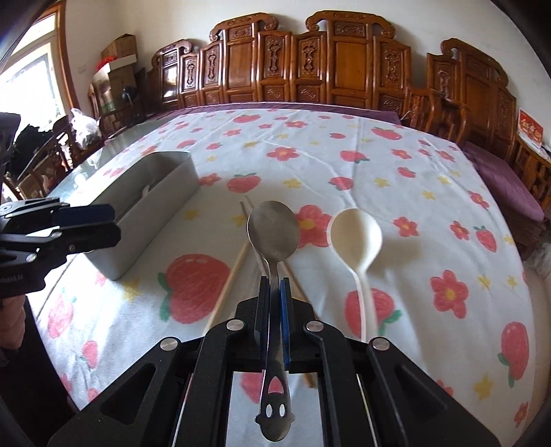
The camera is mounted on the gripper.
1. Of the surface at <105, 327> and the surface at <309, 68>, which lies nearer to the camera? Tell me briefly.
The surface at <105, 327> is nearer.
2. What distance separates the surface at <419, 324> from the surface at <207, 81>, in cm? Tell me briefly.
Around 171.2 cm, point to point.
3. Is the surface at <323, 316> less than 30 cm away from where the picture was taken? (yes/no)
Yes
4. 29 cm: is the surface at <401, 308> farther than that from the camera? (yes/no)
No
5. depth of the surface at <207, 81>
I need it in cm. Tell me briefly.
Roughly 121.1 cm.
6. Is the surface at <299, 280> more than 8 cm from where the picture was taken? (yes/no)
Yes
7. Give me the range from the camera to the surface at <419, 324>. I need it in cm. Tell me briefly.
Roughly 14.4 cm.
